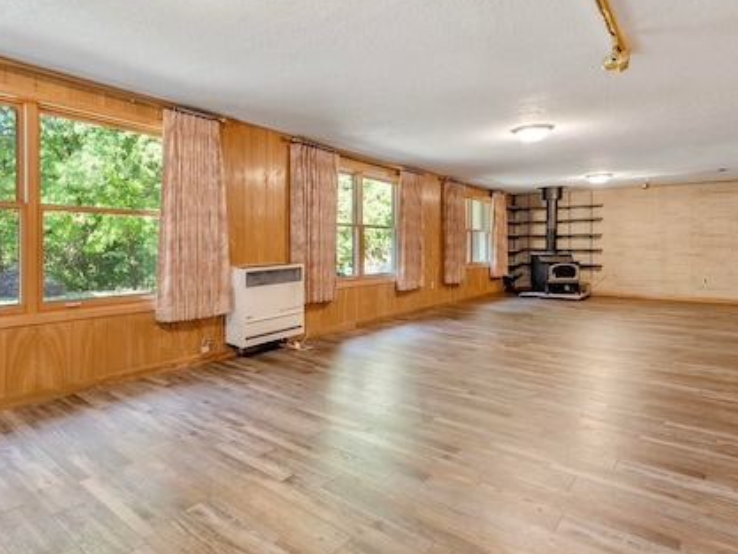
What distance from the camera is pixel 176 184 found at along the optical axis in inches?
141

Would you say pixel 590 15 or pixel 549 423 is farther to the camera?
pixel 549 423

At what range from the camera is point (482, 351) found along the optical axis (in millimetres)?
5032

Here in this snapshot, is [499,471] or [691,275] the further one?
[691,275]

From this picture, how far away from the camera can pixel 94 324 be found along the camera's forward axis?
10.6 feet

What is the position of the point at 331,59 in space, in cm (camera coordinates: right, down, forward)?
(-26, -143, 286)

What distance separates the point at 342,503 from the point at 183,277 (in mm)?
2450

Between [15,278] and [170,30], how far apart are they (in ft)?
6.66

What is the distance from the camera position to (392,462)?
2.45 meters

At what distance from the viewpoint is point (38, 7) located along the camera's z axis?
1.97 meters

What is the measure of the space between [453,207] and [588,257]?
161 inches

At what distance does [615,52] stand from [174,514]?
324cm

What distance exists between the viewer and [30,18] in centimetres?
207

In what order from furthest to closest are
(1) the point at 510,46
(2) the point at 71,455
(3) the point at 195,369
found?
1. (3) the point at 195,369
2. (1) the point at 510,46
3. (2) the point at 71,455

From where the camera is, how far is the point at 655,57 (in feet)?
10.2

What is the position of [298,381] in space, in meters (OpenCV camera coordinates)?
(-0.61, 0.84, 3.72)

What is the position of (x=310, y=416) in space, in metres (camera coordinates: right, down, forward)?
(-0.41, 0.90, 2.99)

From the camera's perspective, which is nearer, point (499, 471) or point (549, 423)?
point (499, 471)

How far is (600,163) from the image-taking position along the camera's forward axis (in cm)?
731

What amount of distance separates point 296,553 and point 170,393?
1975 millimetres

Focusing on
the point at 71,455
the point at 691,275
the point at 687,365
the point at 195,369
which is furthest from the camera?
the point at 691,275

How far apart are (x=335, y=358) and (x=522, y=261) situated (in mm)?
8260

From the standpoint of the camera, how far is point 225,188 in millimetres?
4155
